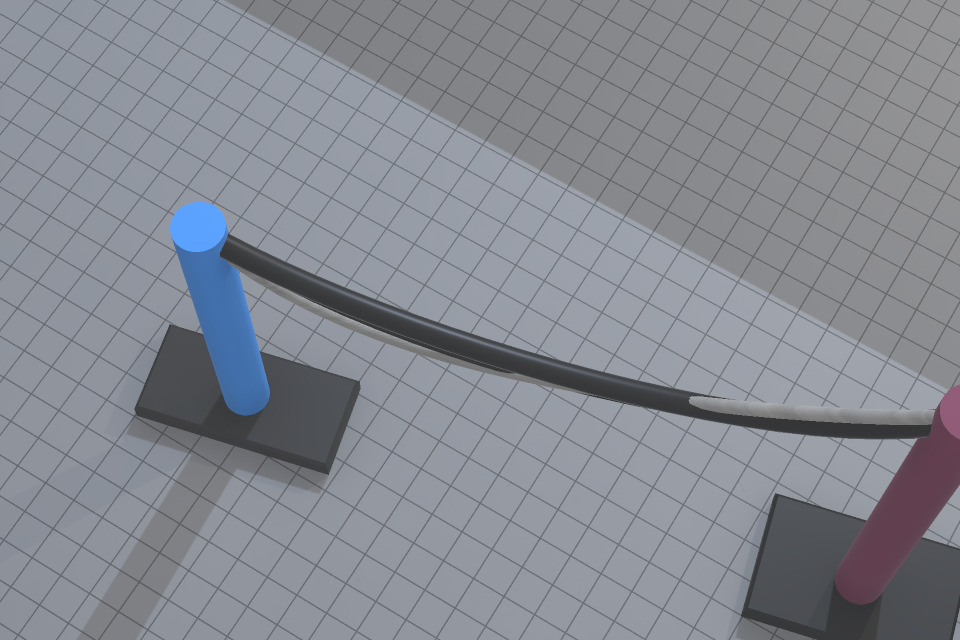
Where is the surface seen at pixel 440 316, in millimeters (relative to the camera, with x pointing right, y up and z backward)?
(-23, 2, -1145)

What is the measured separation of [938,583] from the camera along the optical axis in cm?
106.7

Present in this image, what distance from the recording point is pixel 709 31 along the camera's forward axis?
1224 millimetres

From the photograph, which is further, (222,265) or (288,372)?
(288,372)

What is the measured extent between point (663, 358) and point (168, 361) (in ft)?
0.943

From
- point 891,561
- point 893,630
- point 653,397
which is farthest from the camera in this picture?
point 893,630

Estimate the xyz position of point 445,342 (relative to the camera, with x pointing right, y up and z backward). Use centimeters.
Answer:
(-1.7, -1.1, -93.3)

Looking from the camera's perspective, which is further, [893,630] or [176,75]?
[176,75]

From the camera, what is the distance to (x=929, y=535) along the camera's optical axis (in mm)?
1093

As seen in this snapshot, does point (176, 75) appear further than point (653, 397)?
Yes

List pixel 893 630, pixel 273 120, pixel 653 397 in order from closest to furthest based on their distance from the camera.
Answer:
pixel 653 397
pixel 893 630
pixel 273 120

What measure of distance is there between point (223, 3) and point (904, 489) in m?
0.562

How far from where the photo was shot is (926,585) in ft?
3.498

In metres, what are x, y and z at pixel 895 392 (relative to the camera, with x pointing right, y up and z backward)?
(0.242, -0.042, -1.127)

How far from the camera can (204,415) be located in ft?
3.622

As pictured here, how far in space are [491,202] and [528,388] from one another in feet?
0.403

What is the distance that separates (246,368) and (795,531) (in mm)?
317

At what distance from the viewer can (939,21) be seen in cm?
122.8

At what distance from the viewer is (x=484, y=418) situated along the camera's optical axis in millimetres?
1120

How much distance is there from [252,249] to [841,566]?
369 millimetres

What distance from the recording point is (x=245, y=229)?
116.8cm

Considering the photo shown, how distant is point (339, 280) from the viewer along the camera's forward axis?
1.154 meters

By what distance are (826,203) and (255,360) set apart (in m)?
0.367
